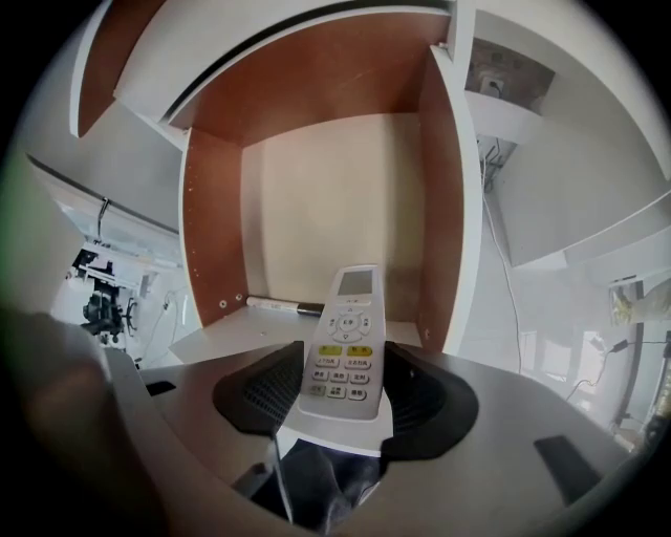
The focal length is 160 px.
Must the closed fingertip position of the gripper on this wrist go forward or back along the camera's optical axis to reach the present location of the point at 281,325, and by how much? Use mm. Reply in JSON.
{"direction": "forward", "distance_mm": 71}

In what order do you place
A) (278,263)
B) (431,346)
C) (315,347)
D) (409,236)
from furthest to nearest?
(278,263)
(409,236)
(431,346)
(315,347)

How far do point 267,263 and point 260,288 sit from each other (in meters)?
0.04

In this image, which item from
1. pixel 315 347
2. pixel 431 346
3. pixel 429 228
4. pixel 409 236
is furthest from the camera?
pixel 409 236

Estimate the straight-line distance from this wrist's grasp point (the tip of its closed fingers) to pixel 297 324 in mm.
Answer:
89

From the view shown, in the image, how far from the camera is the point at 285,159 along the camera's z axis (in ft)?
0.61

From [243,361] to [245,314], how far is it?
6.73 inches

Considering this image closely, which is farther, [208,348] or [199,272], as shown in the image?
[199,272]

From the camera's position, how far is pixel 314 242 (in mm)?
200

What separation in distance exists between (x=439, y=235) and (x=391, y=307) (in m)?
0.11

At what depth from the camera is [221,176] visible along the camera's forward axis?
0.573 ft

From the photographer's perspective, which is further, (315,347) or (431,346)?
(431,346)

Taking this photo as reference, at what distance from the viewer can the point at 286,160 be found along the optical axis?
18.5 cm

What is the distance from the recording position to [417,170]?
154mm

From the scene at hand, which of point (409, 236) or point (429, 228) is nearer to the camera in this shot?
point (429, 228)

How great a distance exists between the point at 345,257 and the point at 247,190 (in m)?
0.18

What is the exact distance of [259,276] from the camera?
229 mm

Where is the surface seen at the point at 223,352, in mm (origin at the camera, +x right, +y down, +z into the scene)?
(-119, 85, 126)

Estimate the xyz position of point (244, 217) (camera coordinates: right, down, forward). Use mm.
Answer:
(-151, -79, 216)

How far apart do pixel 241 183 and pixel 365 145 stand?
0.630 feet

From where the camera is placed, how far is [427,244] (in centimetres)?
16.0

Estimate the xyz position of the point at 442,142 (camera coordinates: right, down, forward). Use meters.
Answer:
(0.078, -0.098, 0.091)

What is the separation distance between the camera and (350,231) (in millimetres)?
187

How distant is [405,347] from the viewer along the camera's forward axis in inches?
3.22

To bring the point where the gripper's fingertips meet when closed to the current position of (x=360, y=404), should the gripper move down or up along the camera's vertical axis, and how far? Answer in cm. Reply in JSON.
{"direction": "down", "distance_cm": 1.8}

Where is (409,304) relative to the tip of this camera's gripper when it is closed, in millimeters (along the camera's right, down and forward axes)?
(92, -7, 84)

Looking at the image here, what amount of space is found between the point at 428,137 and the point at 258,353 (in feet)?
0.73
